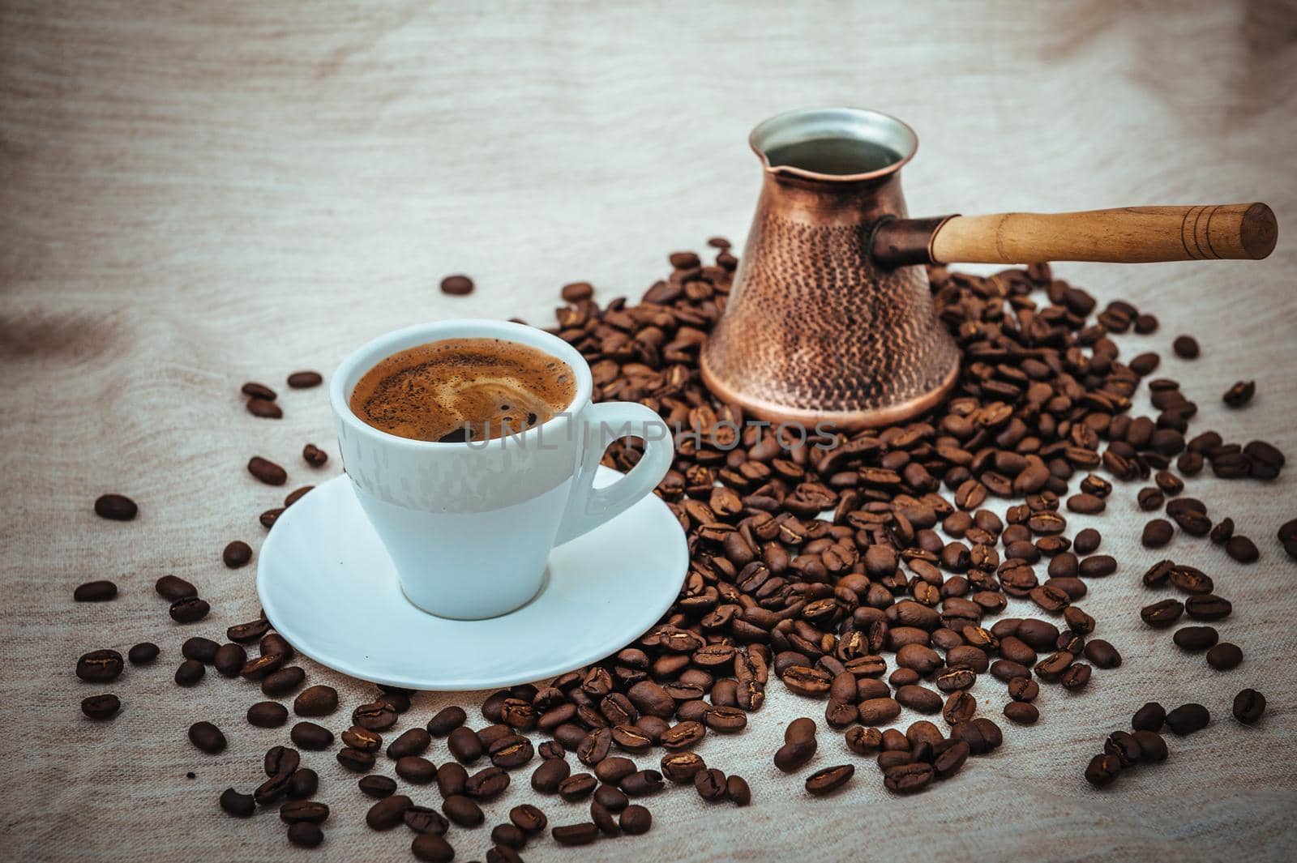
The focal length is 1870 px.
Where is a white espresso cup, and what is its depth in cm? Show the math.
Location: (493, 484)
Edges: (361, 499), (672, 455)
Size in the image = sqrt((672 - 361)^2 + (499 - 455)^2) = 314 px
Physical size ≈ 8.6 cm
Distance from the camera = focal length * physical size / size in the image = 1870 * 8.6 / 314 = 51.2 cm
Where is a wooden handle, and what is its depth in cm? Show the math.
Location: (1109, 235)
Edges: (931, 240), (1277, 229)
Size in the image = sqrt((1277 - 931)^2 + (240 - 229)^2) = 346 px
Physical size ≈ 10.1 cm
Distance from the camera = focal length * physical size / size in the image = 1870 * 10.1 / 346 = 54.6 cm
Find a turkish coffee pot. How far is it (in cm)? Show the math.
Location: (873, 271)
Edges: (725, 306), (1270, 209)
Size in the image = sqrt((1270 - 725)^2 + (306 - 209)^2) = 554 px
Physical size ≈ 18.4 cm
Distance from the camera = focal length * physical size / size in the image = 1870 * 18.4 / 554 = 62.1 cm
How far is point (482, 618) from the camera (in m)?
0.530
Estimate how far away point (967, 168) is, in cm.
83.2
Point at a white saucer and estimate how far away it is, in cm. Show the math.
Location: (444, 653)
Edges: (261, 599), (674, 599)
Size in the image = 674 - 261 = 413 px
Physical size ≈ 11.7 cm
Distance from the camera = focal length * physical size / size in the image = 1870 * 11.7 / 413 = 53.0 cm
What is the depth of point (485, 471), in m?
0.490
